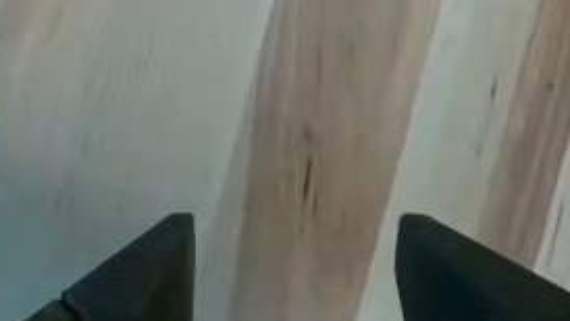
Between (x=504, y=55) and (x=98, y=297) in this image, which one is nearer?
(x=98, y=297)

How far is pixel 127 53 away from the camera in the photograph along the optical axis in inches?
7.01

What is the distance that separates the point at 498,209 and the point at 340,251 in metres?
0.04

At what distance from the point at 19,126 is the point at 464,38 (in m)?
0.12

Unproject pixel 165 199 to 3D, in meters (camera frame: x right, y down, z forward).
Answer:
(-0.032, 0.010, 0.181)

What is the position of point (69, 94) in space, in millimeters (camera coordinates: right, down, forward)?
(-58, -18, 177)

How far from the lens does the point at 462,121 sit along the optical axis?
7.36 inches

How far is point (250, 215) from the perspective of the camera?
0.18 meters

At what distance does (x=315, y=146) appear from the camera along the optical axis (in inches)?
7.23

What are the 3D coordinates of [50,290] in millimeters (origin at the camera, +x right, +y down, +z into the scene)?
(-63, 35, 179)

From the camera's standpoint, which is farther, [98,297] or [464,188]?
[464,188]

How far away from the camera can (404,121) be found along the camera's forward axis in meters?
0.19

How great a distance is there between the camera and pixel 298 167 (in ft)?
0.60

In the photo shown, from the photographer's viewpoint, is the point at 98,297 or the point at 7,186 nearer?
the point at 98,297

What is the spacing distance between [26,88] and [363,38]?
0.301ft

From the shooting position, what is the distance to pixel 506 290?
0.264ft

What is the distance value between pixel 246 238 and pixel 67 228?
1.89 inches

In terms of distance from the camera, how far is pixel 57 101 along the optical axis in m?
0.18

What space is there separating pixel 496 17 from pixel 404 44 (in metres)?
0.03

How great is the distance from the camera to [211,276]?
182 millimetres

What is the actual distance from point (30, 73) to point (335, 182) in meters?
0.09
